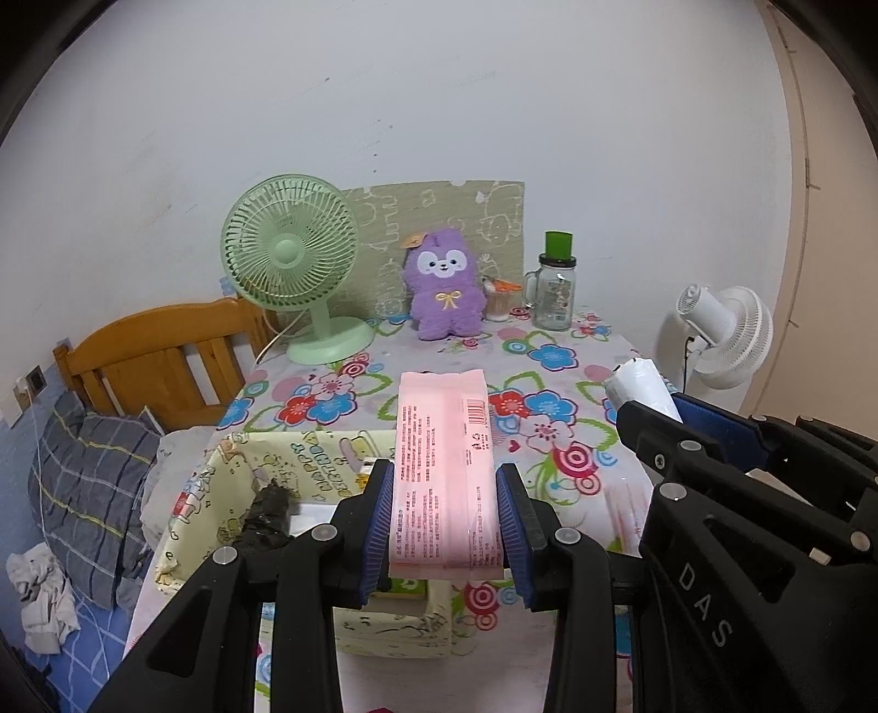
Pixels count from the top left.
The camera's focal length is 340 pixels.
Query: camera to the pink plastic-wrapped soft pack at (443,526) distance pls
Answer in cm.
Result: 11.0 cm
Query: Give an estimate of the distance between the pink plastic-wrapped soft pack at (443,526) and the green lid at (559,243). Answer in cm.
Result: 56.4 cm
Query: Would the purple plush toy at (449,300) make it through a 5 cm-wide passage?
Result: no
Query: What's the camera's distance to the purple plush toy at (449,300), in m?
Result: 0.582 m
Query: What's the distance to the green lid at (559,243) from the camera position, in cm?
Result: 54.0 cm
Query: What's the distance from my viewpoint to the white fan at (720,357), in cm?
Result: 61.9 cm
